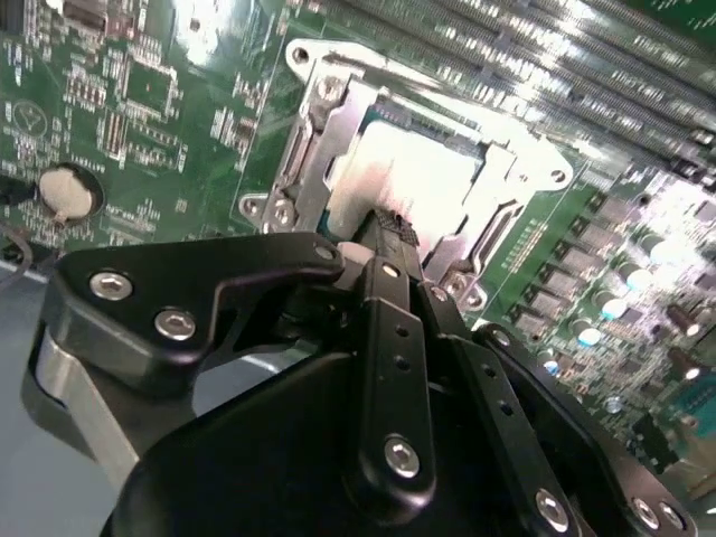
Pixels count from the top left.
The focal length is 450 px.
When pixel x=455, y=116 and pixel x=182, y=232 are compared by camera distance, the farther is pixel x=182, y=232.
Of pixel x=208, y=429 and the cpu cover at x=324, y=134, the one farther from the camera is the cpu cover at x=324, y=134.
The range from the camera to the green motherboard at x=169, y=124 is 15.5 centimetres.
